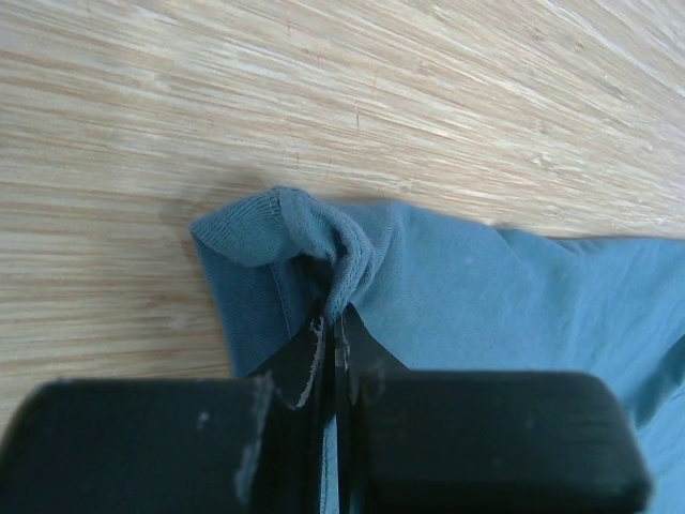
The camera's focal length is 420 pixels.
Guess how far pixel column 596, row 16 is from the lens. Approximately 22.1 centimeters
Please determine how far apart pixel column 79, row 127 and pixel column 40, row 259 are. Approximately 3.5 centimeters
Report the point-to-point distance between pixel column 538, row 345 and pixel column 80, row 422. Approximately 24.7 centimeters
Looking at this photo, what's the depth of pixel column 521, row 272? Approximately 21.5 centimeters
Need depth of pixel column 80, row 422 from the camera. Approximately 3.1 centimeters
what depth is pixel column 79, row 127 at Approximately 10.5 centimeters
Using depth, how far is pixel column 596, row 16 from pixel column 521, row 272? Approximately 14.3 centimeters
